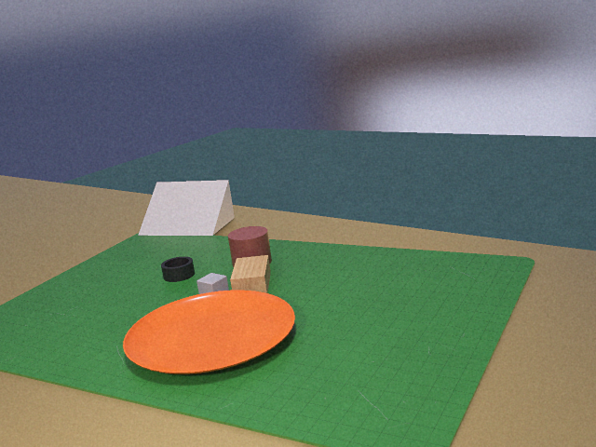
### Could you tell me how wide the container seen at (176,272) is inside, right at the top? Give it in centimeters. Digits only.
3.0

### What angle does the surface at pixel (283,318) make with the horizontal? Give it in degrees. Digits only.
26

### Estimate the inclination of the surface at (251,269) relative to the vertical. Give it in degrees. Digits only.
90

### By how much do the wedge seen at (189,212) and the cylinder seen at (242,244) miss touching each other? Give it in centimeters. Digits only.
11.3

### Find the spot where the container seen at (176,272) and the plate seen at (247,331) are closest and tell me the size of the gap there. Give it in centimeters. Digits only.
8.3

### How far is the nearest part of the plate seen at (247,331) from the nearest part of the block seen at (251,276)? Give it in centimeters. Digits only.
0.8

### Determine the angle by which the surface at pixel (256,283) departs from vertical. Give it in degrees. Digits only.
0

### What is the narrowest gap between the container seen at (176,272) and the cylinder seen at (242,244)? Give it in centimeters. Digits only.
4.6

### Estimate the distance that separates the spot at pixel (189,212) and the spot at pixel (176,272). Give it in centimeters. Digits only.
20.2

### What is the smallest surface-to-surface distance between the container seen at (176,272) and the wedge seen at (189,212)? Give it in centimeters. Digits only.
12.1

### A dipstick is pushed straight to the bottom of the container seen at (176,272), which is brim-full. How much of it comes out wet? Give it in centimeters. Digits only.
1.3

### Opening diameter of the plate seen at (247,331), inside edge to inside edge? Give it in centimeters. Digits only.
16.2

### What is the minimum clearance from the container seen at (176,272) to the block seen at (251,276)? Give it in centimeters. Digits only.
6.0

